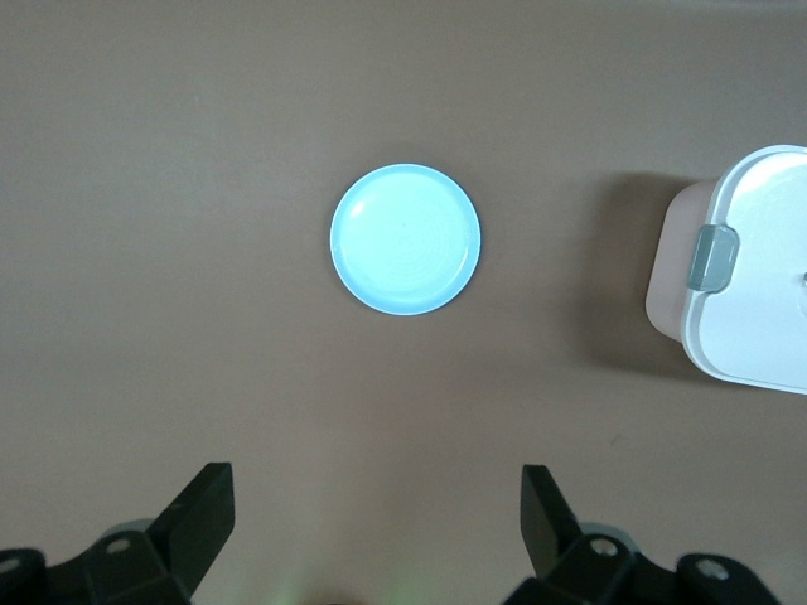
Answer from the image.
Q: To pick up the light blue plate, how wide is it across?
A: About 185 millimeters
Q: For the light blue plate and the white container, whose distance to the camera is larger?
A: The light blue plate
